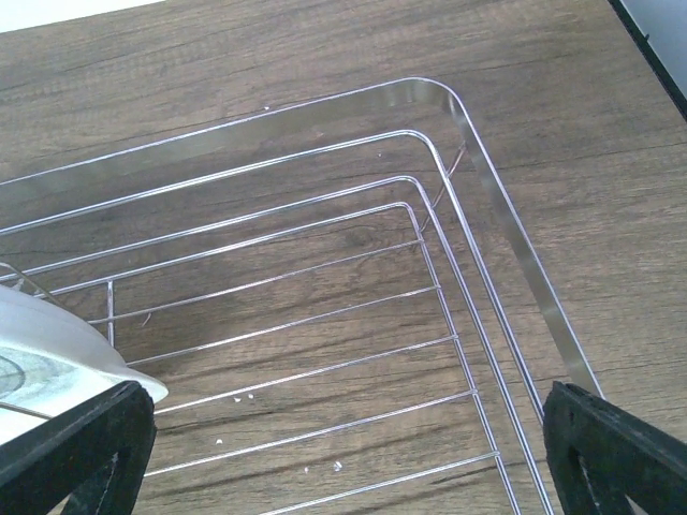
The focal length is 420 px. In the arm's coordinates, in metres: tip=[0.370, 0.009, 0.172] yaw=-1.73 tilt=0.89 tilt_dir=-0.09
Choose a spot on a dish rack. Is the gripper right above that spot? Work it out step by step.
Dish rack: pixel (277, 262)
Going straight down, the gripper lands at: (371, 439)
Error right in the picture ≈ -0.061 m
Error up in the picture ≈ 0.111 m
Picture right, in the arm's axes = (cos(yaw), sin(yaw)) = (cos(-1.73), sin(-1.73)) = (-0.159, -0.987)
Picture up, in the arm's axes = (-sin(yaw), cos(yaw)) = (0.987, -0.159)
Move = error right · picture right + error up · picture up = -0.061 · (-0.159, -0.987) + 0.111 · (0.987, -0.159) = (0.119, 0.043) m
Goal = tip + move = (0.370, 0.009) + (0.119, 0.043) = (0.489, 0.052) m
Distance to move = √(0.119² + 0.043²) = 0.127 m
Lined up (within 0.02 m)? 0.127 ≥ 0.02, so no
